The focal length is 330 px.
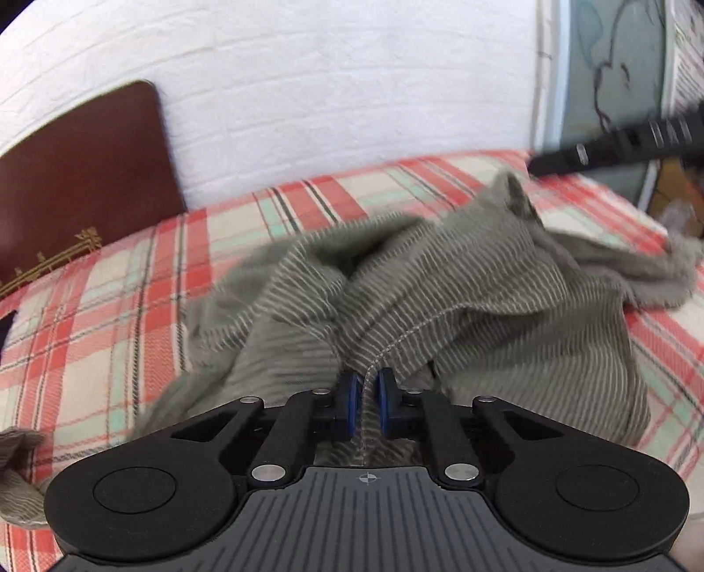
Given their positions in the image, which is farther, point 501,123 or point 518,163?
point 501,123

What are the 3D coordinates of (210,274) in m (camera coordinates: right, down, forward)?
(-0.174, -0.026, 0.342)

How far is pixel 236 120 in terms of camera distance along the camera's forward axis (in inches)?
17.41

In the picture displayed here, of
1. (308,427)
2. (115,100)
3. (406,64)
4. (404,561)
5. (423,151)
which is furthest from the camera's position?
(423,151)

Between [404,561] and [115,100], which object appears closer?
[404,561]

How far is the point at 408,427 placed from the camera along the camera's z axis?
0.310 ft

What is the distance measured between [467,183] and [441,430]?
1.547 feet

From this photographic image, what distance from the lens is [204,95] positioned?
1.289 ft

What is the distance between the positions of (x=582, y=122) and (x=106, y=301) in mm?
1140

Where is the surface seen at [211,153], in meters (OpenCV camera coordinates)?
(-0.250, -0.235, 0.457)

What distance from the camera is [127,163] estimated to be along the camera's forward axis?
0.38 meters

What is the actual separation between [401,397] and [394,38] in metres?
0.60

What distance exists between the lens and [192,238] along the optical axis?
1.314 ft

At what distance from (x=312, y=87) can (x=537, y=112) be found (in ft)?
1.83

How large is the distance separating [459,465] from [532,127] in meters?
0.87

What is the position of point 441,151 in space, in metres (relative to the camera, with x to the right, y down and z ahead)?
(0.161, -0.308, 0.632)

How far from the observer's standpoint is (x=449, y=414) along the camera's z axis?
0.09 metres

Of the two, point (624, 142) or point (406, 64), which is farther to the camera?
point (406, 64)

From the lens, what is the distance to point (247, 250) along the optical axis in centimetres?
37.4

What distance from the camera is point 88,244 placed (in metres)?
0.42

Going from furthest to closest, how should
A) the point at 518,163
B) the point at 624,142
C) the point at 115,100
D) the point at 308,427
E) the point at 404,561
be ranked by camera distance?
the point at 518,163, the point at 115,100, the point at 624,142, the point at 308,427, the point at 404,561

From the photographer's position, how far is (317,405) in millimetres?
98

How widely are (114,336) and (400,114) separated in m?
0.58
